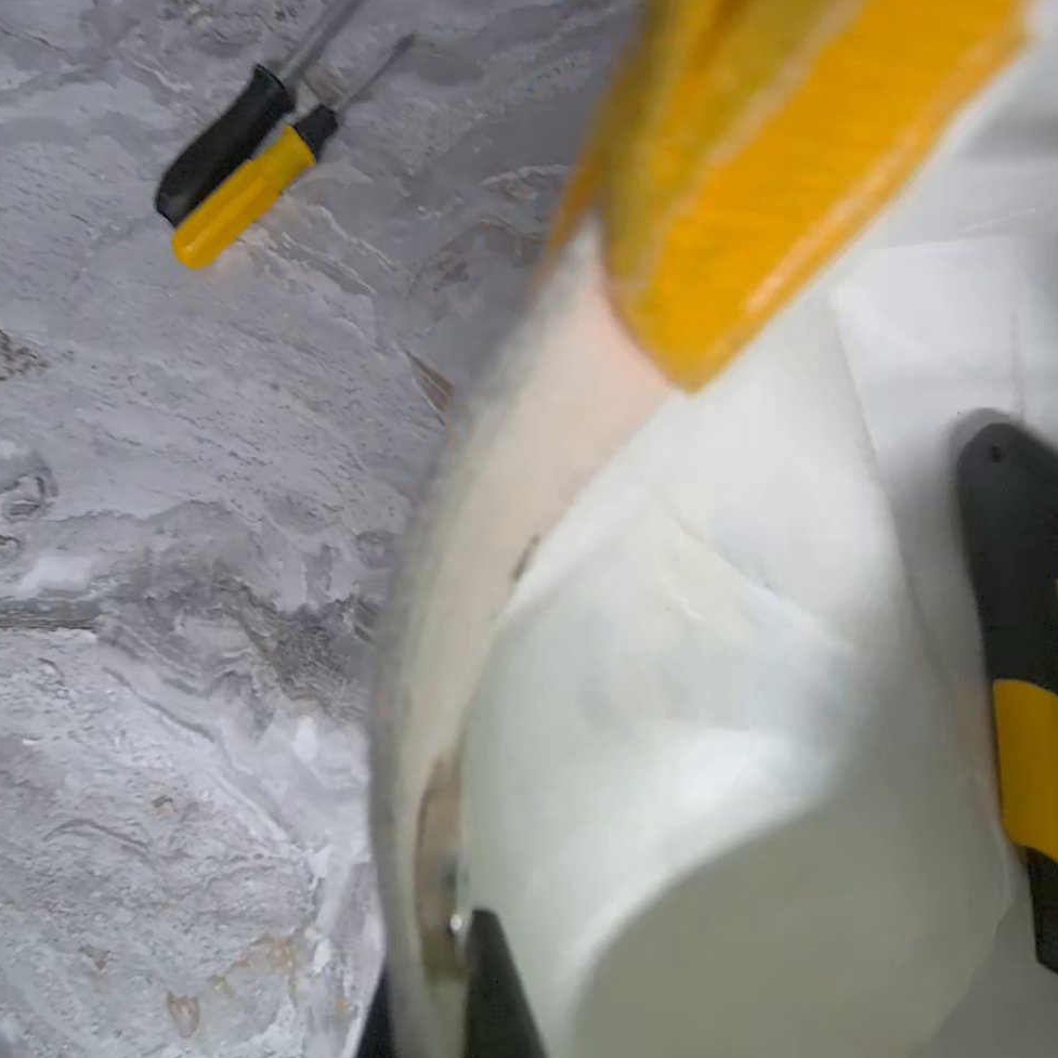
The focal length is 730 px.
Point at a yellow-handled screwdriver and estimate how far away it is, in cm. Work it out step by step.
Location: (245, 196)
Endpoints: (179, 260), (412, 36)
Size in pixels = √((412 − 179)² + (260 − 36)²) = 323 px
Physical size ≈ 14.3 cm
Depth = focal length × physical size / size in pixels = 730 × 14.3 / 323 = 32.3 cm
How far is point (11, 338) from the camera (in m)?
0.356
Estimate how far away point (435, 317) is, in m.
0.310
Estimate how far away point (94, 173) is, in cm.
35.8
